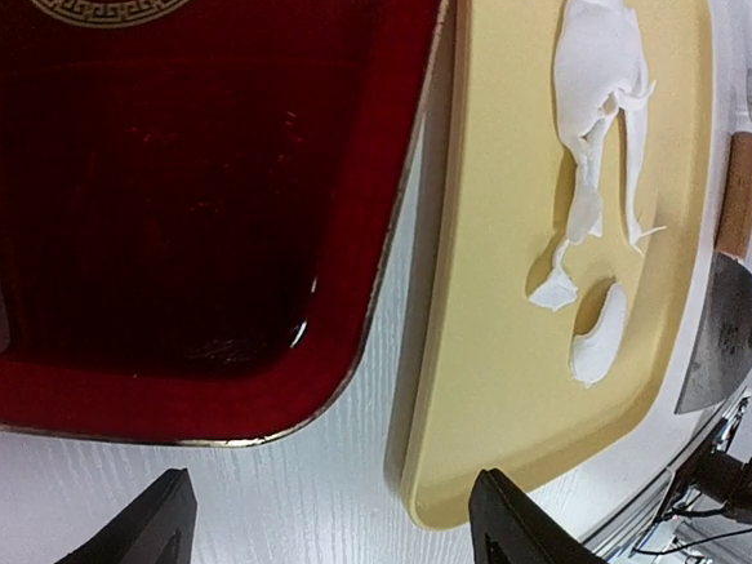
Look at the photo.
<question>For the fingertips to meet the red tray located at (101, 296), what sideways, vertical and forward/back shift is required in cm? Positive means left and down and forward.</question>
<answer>5.8, -3.9, 2.2</answer>
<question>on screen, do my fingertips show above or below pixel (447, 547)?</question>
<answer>above</answer>
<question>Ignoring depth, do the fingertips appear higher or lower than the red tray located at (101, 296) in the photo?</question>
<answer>lower</answer>
